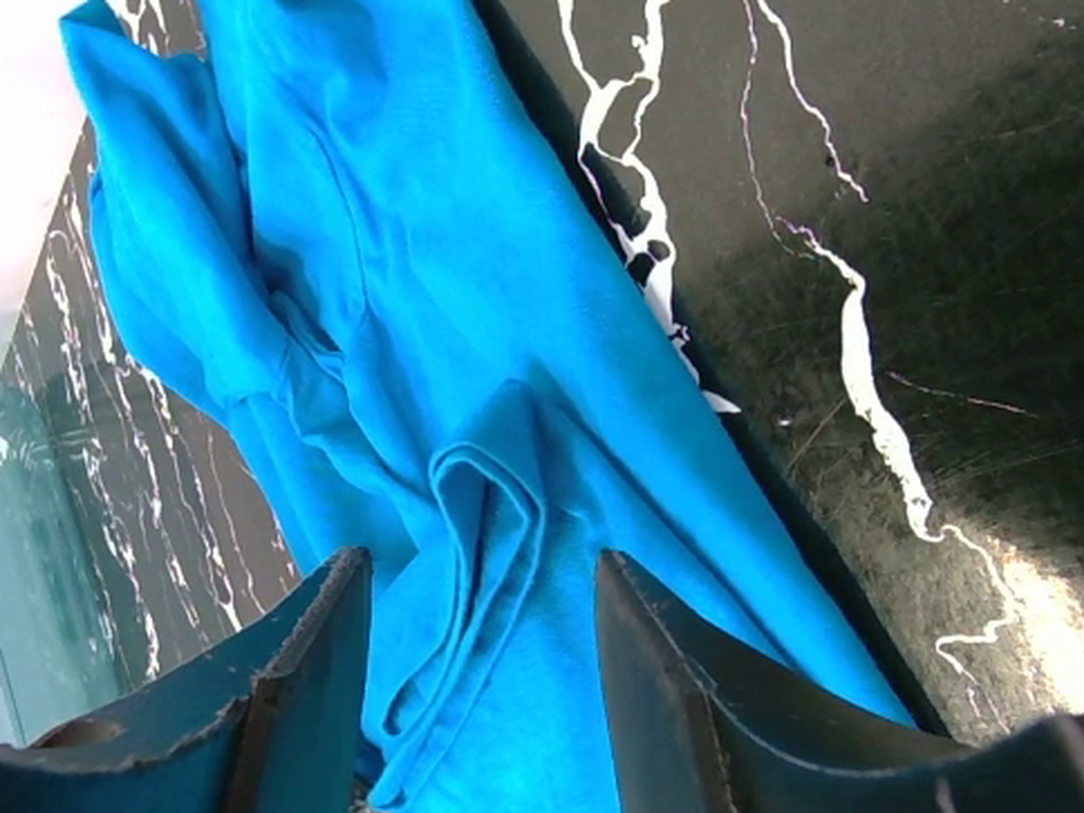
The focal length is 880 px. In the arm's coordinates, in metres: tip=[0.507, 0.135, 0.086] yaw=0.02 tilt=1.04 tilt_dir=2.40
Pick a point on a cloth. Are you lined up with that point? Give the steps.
Cloth: at (354, 256)
Where the gripper would land if lowered straight down: (699, 506)
Error right in the image ≈ -0.131 m
Error up in the image ≈ 0.052 m
Image right, in the arm's axes = (cos(yaw), sin(yaw)) = (cos(0.02), sin(0.02)) = (1.000, 0.020)
Image up, in the arm's axes = (-sin(yaw), cos(yaw)) = (-0.020, 1.000)
Move = error right · image right + error up · image up = -0.131 · (1.000, 0.020) + 0.052 · (-0.020, 1.000) = (-0.132, 0.049) m
Target = tip + move = (0.507, 0.135) + (-0.132, 0.049) = (0.375, 0.184) m
Length of the move = √((-0.132)² + 0.049²) = 0.141 m
Lined up (within 0.02 m)? 0.141 ≥ 0.02, so no
